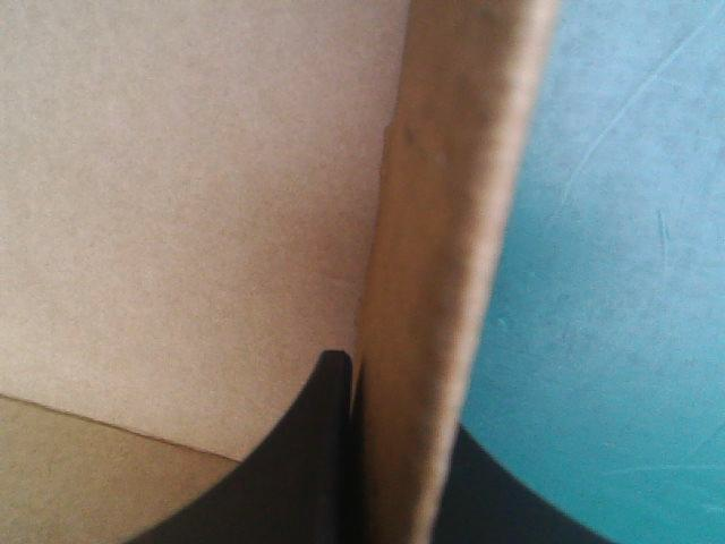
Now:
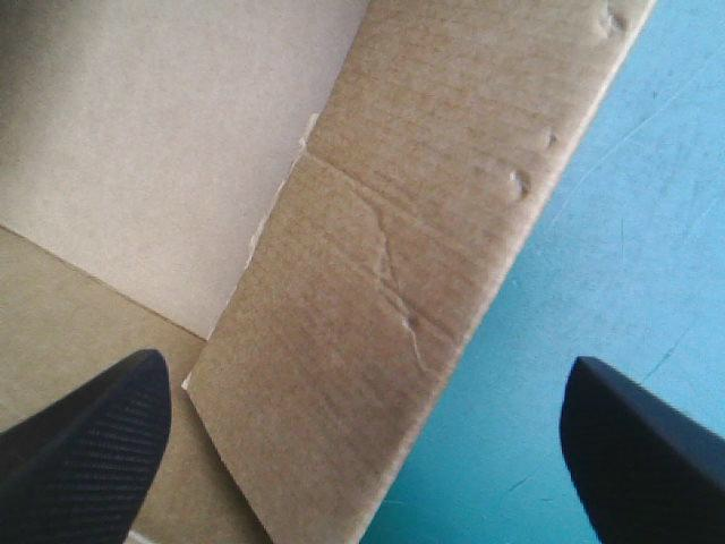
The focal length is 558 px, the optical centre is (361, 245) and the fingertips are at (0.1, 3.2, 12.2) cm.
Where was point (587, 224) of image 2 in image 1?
[603, 223]
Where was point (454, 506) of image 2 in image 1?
out of view
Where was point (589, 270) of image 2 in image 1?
[614, 291]
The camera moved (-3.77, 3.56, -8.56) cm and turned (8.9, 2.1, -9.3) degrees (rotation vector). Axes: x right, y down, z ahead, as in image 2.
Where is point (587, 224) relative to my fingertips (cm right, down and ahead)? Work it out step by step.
Match in image 1: (603, 223)
Lens distortion: small
Corrected for the turn = (603, 223) rotated by (-8.9, -2.1, 9.3) degrees = (575, 347)
Disparity in y = 347 − 224 = 123 px
Pixels from centre = 347 − 245 = 102 px
Depth = (focal length × move down − pixels from centre × move ahead) ÷ disparity = (558 × 3.56 − 102 × (-8.56)) ÷ 123 = (1986.48 − (-873.12)) ÷ 123 = 2859.6 ÷ 123 = 23.2 cm
Right of the camera = (x − centre x) × depth ÷ focal length = (587 − 361) × 23.2 ÷ 558 = 9.4 cm
Down from the camera = (y − centre y) × depth ÷ focal length = (224 − 245) × 23.2 ÷ 558 = -0.9 cm
Offset = (right, down, depth) − fingertips = (9.4, -0.9, 23.2) − (0.1, 3.2, 12.2) = (9.3, -4.1, 11.0) cm
Between the fingers? no
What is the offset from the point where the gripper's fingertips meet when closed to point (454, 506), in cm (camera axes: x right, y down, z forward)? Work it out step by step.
Match in image 1: out of view, so can't triangulate
Depth ≈ 25.1 cm
Right of the camera = (x − centre x) × depth ÷ focal length = (454 − 361) × 25.1 ÷ 558 = 4.2 cm
Down from the camera = (y − centre y) × depth ÷ focal length = (506 − 245) × 25.1 ÷ 558 = 11.7 cm
Offset = (right, down, depth) − fingertips = (4.2, 11.7, 25.1) − (0.1, 3.2, 12.2) = (4.1, 8.5, 12.9) cm
Between the fingers? no
